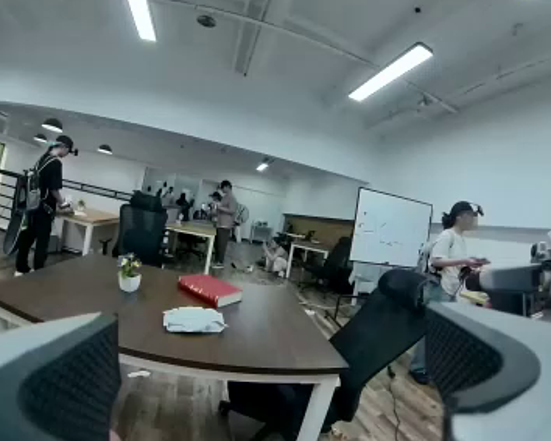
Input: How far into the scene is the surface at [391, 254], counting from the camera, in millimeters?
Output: Approximately 2855 millimeters.
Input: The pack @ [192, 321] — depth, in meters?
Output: Approximately 0.73 meters.
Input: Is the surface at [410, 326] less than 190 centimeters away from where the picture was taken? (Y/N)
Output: Y.
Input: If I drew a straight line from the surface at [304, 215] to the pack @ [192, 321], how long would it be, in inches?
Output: Approximately 215 inches.
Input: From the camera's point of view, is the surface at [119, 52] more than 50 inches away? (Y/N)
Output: Y.
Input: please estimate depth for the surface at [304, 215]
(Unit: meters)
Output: Approximately 6.06 meters.
